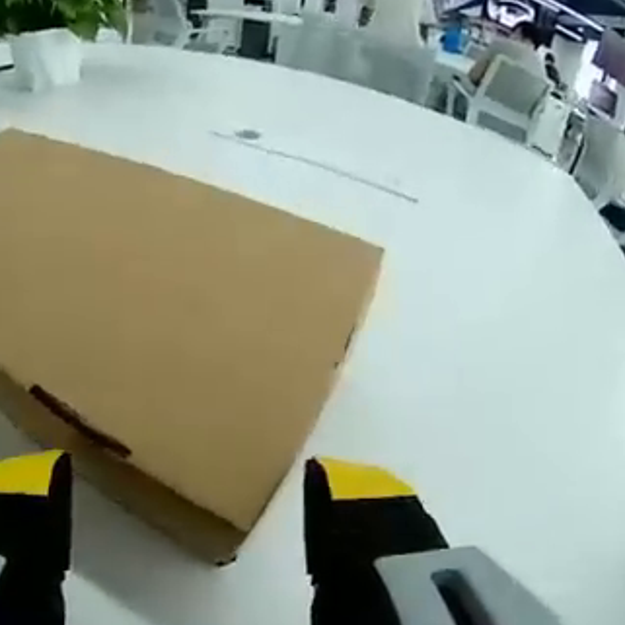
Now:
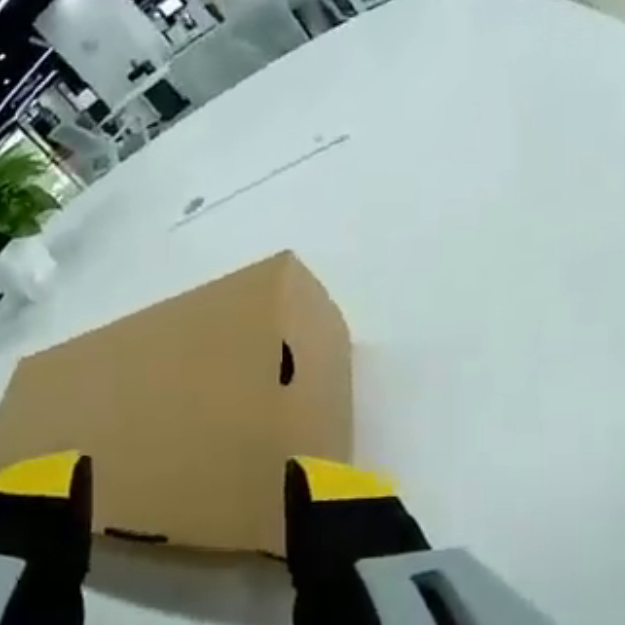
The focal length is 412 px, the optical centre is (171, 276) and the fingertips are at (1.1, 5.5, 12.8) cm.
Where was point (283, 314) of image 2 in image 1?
[363, 303]
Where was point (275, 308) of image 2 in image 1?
[361, 292]
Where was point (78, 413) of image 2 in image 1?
[56, 222]
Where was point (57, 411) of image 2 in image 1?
[28, 203]
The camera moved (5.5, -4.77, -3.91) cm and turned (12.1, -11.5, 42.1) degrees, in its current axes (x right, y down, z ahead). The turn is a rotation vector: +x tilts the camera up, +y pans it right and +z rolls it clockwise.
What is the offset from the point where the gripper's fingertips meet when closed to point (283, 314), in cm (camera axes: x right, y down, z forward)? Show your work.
In image 1: (363, 303)
Lens distortion: large, but it has little effect on this depth
Without the rotation = (363, 303) rotated by (-12.1, 11.5, -42.1) degrees = (463, 207)
Disparity in x = 463 - 283 = 180 px
Pixels from centre = 463 - 171 = 292 px
Depth = (focal length × move right - pixels from centre × move ahead) / disparity = (412 × 5.5 - 292 × (-3.91)) / 180 = (2266 - (-1141.72)) / 180 = 3407.72 / 180 = 18.9 cm
Right of the camera ≈ 5.3 cm
Down from the camera ≈ 1.8 cm
From the fingertips = (right, down, depth) - fingertips = (5.3, 1.8, 18.9) - (1.1, 5.5, 12.8) = (4.2, -3.7, 6.1) cm
Between the fingers? no
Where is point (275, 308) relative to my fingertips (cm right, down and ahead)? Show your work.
In image 1: (361, 292)
Lens distortion: large, but it has little effect on this depth
Without the rotation = (361, 292) rotated by (-12.1, 11.5, -42.1) degrees = (452, 200)
Disparity in x = 452 - 275 = 177 px
Pixels from centre = 452 - 171 = 281 px
Depth = (focal length × move right - pixels from centre × move ahead) / disparity = (412 × 5.5 - 281 × (-3.91)) / 177 = (2266 - (-1098.71)) / 177 = 3364.71 / 177 = 19.0 cm
Right of the camera = (x - centre x) × depth / focal length = (275 - 171) × 19.0 / 412 = 4.8 cm
Down from the camera = (y - centre y) × depth / focal length = (308 - 276) × 19.0 / 412 = 1.5 cm
From the fingertips = (right, down, depth) - fingertips = (4.8, 1.5, 19.0) - (1.1, 5.5, 12.8) = (3.7, -4.0, 6.2) cm
Between the fingers? no
